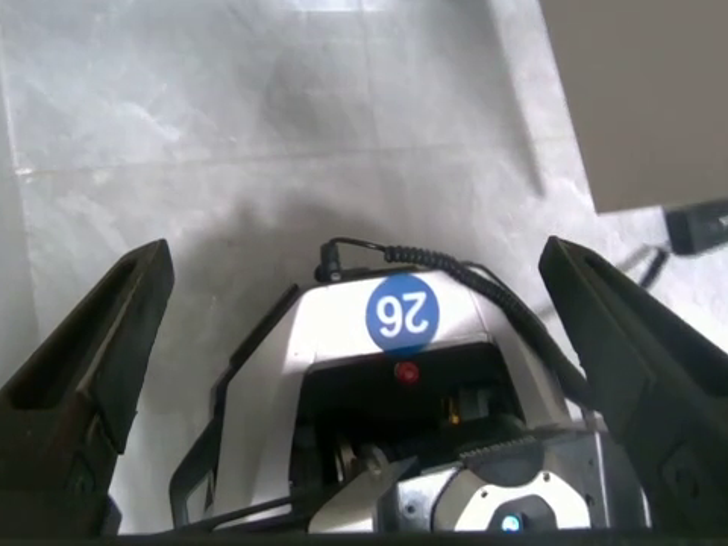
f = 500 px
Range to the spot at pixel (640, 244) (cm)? Roughly 102.0 cm.
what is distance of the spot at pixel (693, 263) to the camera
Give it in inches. Roughly 40.5 in.
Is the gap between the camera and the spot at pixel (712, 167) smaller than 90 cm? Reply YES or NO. YES.
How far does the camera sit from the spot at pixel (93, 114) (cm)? Roughly 67.7 cm.
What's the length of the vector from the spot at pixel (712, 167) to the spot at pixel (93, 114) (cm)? Roughly 83.1 cm.
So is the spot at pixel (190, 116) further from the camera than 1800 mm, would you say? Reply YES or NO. NO.
